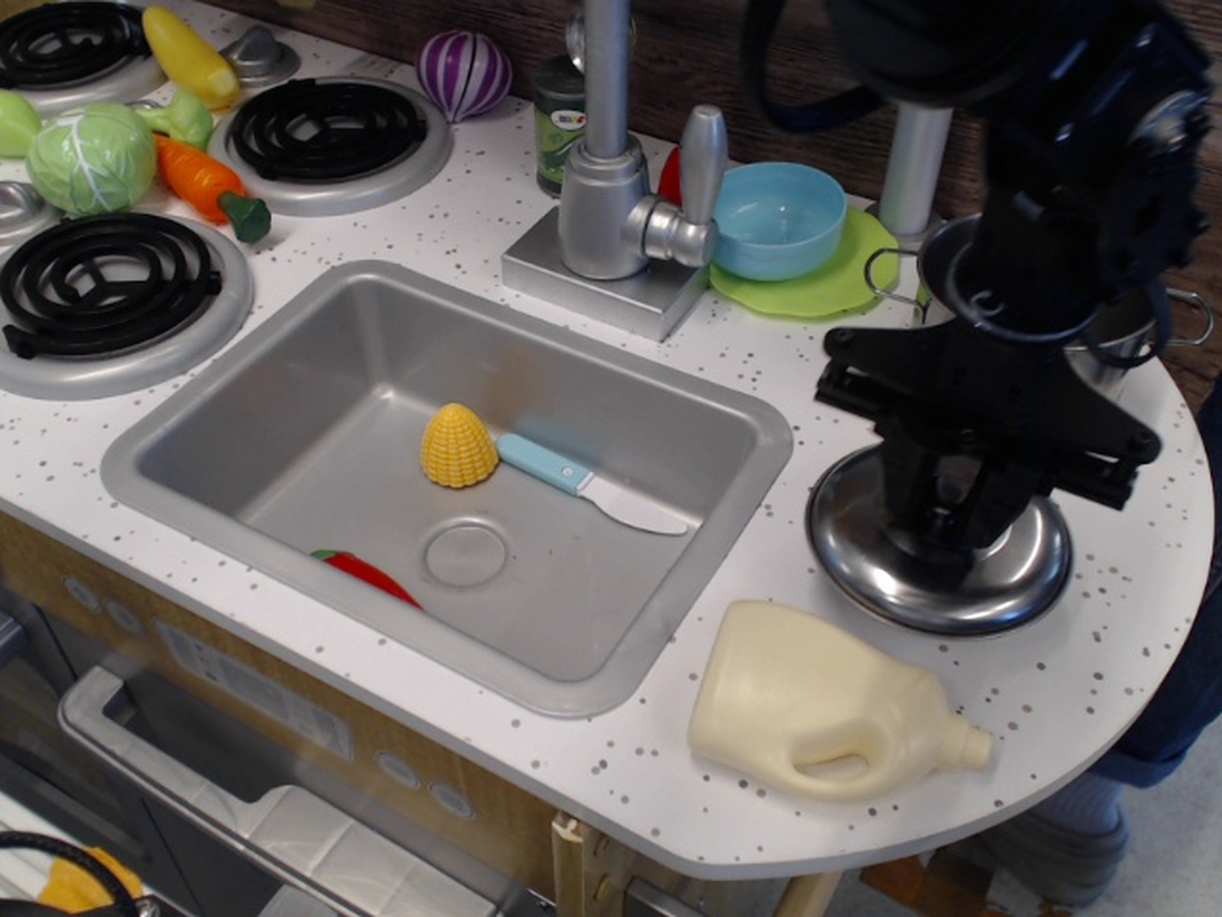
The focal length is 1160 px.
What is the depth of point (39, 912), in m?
0.27
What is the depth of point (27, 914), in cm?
26.5
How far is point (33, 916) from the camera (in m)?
0.26
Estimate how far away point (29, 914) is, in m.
0.27
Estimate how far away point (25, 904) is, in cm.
26.6
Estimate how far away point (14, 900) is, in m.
0.27
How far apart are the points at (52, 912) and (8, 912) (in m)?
0.01
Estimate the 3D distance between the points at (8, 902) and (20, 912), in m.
0.004
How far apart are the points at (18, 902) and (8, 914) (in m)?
0.003
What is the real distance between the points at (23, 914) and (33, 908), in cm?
0.2
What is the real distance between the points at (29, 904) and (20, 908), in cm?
0.2
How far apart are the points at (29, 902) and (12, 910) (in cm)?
0.4
